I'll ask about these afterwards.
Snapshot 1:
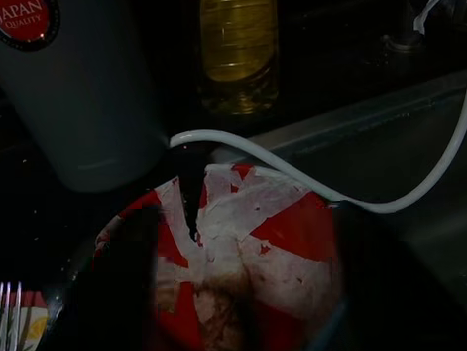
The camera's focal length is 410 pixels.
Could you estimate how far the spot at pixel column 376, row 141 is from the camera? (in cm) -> About 43.7 cm.
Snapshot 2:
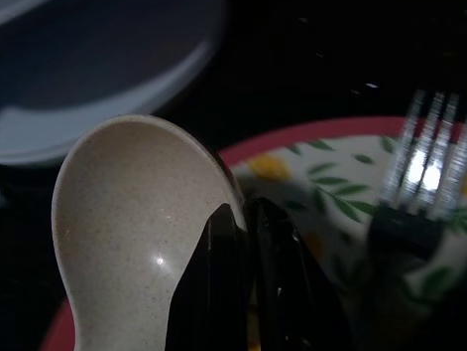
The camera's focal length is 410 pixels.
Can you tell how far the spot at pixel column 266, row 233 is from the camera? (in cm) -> About 8.9 cm.
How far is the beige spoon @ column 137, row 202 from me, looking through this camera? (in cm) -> About 14.1 cm.
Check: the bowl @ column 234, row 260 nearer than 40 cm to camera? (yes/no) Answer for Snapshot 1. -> Yes.
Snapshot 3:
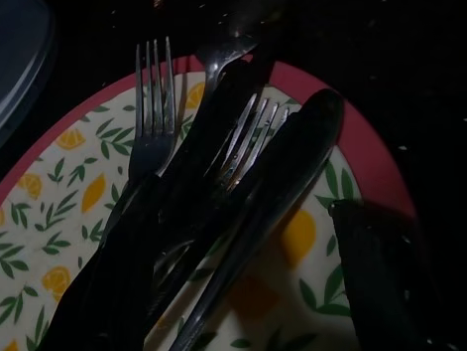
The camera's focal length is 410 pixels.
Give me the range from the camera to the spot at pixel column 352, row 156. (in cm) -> About 11.5 cm.
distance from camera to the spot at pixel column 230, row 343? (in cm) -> About 11.4 cm.
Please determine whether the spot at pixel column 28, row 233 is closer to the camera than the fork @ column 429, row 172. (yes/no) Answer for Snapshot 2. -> No.
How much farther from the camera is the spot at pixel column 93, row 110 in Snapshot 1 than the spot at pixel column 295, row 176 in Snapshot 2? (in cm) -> 11.8 cm.
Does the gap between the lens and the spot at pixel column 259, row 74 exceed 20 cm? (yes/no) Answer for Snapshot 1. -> Yes.
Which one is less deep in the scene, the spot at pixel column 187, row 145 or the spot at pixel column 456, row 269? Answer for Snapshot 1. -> The spot at pixel column 187, row 145.
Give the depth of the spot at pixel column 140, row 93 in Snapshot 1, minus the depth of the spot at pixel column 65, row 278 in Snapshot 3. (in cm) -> 14.9 cm.
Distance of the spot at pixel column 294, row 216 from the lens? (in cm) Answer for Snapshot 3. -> About 12.0 cm.
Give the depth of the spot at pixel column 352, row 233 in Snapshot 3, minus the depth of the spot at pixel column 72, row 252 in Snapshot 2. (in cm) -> -5.3 cm.
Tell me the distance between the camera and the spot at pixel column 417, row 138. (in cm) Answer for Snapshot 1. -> About 45.3 cm.
